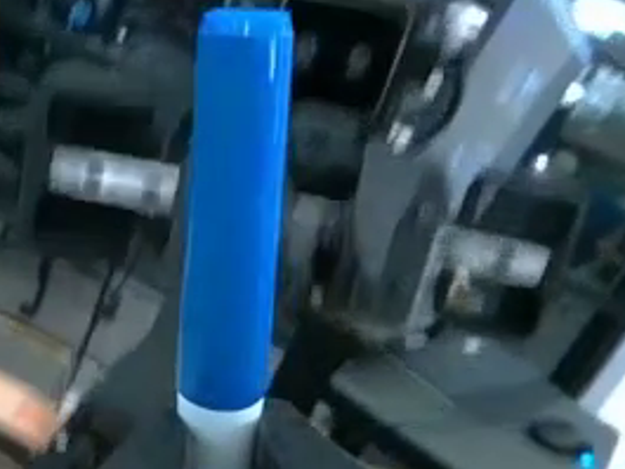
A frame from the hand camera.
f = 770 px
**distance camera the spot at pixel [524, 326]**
31.8 cm

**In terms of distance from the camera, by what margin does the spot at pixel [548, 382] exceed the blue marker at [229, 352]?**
140.8 cm

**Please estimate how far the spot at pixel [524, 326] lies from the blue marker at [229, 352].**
24.2 cm

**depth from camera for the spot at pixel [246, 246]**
9.1 cm

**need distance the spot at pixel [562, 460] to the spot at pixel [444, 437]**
22.9 cm

